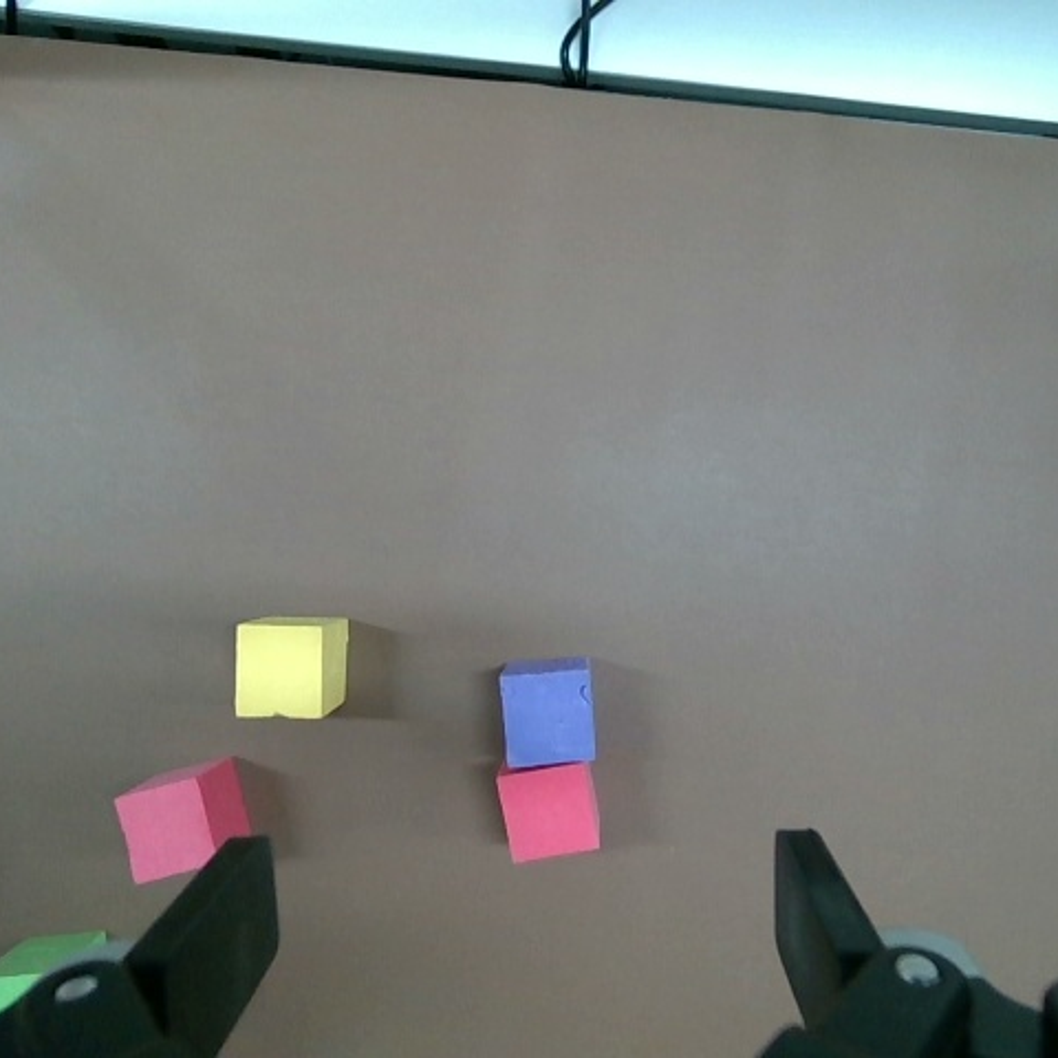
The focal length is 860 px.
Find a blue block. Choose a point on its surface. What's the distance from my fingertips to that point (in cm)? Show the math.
Where the fingertips would meet: at (526, 842), depth ≈ 16.4 cm
Blue block: at (549, 726), depth ≈ 56.5 cm
Forward = object depth − fingertip depth = 56.5 − 16.4 = 40.1 cm
Right of the fingertips ≈ -1.1 cm
Down from the fingertips ≈ 6.9 cm
Distance = √(forward² + right² + down²) = √(40.1² + (-1.1)² + 6.9²) = 40.7 cm
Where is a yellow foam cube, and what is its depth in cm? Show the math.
Position in the image: (292, 660)
Edge pixels: (236, 667), (344, 667)
Size in pixels = 344 − 236 = 108 px
Actual size ≈ 7.1 cm
Depth = focal length × actual size / size in pixels = 860 × 7.1 / 108 = 56.5 cm
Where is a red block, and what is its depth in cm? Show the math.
Position in the image: (549, 803)
Edge pixels: (505, 816), (596, 800)
Size in pixels = √((596 − 505)² + (816 − 800)²) = 92 px
Actual size ≈ 6.1 cm
Depth = focal length × actual size / size in pixels = 860 × 6.1 / 92 = 57.0 cm
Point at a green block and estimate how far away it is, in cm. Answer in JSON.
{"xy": [12, 964], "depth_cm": 58.5}
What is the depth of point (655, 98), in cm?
62.4
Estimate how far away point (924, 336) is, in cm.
61.8
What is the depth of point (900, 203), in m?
0.619
